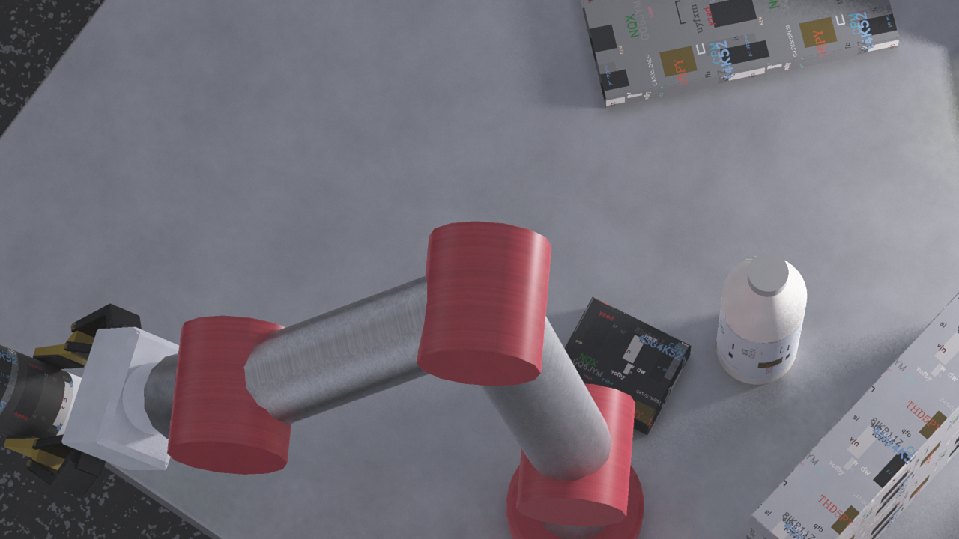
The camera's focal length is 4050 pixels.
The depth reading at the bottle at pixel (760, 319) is 300 centimetres.
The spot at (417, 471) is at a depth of 312 centimetres.
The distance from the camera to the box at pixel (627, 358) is 311 centimetres.
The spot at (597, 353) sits 311 centimetres from the camera.
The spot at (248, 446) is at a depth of 264 centimetres.
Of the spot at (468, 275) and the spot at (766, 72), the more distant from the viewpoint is the spot at (766, 72).
